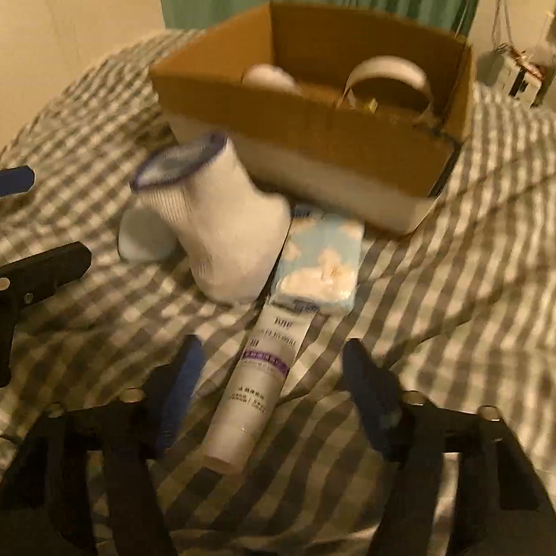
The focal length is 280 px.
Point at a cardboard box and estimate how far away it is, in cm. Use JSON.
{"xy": [376, 167], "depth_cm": 14.3}
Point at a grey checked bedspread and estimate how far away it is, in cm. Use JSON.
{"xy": [508, 301], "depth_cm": 13.2}
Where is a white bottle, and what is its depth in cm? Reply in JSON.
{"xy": [251, 393], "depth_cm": 12.1}
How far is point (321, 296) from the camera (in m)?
0.172
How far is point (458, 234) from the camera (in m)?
0.188
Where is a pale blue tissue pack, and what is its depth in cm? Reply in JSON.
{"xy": [318, 268], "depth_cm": 17.9}
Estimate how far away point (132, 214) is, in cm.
21.5
